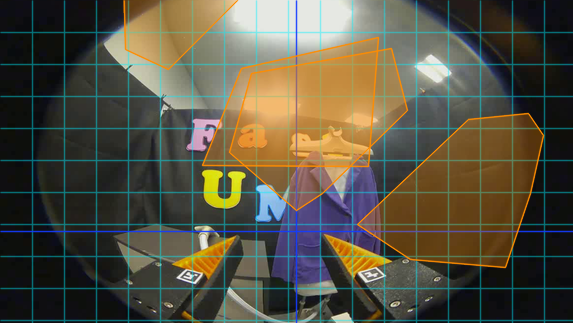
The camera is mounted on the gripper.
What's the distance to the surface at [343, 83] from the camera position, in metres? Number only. 2.418
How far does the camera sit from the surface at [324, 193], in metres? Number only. 0.566
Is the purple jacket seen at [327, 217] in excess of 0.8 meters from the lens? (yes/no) No.
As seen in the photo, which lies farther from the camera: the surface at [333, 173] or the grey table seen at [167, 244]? surface at [333, 173]
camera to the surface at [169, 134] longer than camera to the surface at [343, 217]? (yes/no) Yes.
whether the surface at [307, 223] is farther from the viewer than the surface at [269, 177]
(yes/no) No.
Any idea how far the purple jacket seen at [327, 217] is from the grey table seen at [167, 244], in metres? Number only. 0.591
